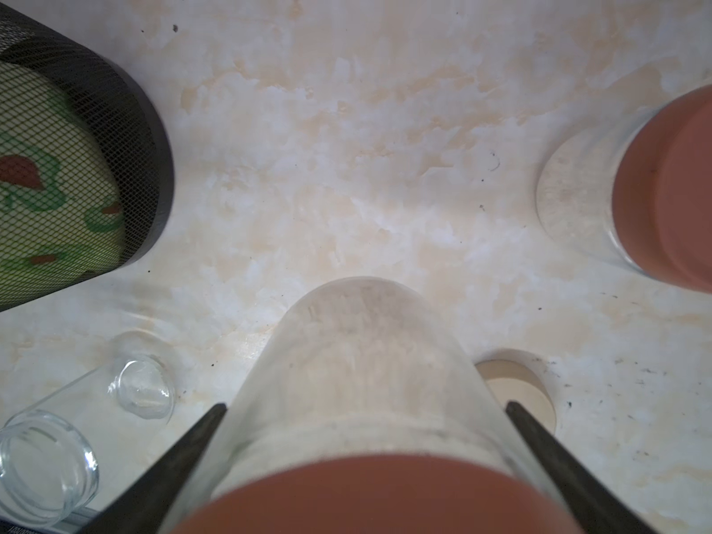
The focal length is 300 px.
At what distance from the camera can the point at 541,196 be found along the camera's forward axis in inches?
8.27

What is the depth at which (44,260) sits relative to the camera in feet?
0.663

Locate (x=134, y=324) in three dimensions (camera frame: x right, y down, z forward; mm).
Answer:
(-223, 53, 311)

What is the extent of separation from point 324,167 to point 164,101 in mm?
150

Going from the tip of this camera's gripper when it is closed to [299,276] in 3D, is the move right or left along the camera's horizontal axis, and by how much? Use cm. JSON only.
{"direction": "left", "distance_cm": 5.4}

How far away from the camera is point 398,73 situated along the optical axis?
22.2 cm

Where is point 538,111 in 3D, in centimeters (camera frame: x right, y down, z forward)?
(13.5, -10.8, 21.3)

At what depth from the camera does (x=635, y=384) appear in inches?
9.67

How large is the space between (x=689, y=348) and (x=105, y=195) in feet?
1.584

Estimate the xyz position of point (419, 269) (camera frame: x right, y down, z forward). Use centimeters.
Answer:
(5.5, 0.2, 25.3)

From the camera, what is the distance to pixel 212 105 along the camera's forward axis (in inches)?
9.88

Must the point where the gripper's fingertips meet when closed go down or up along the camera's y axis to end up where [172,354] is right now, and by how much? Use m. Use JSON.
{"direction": "down", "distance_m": 0.035}

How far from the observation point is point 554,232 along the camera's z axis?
0.210 m

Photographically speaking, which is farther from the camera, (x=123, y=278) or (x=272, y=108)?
(x=123, y=278)

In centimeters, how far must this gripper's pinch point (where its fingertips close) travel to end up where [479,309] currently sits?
18.6

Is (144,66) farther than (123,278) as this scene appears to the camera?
No

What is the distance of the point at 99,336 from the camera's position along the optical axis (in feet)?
1.052

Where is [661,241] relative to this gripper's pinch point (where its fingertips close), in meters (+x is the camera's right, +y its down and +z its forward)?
(0.122, -0.057, 0.021)

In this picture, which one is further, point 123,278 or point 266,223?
point 123,278

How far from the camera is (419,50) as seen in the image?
21.7 cm

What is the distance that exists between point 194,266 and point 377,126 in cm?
20.5

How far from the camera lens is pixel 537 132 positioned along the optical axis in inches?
8.51

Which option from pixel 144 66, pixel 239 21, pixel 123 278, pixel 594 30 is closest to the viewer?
pixel 594 30

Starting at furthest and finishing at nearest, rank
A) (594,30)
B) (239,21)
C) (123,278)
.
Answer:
(123,278) → (239,21) → (594,30)

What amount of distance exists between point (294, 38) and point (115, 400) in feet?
1.250

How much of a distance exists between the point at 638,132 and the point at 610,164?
0.015 meters

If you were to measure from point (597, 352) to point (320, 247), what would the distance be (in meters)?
0.247
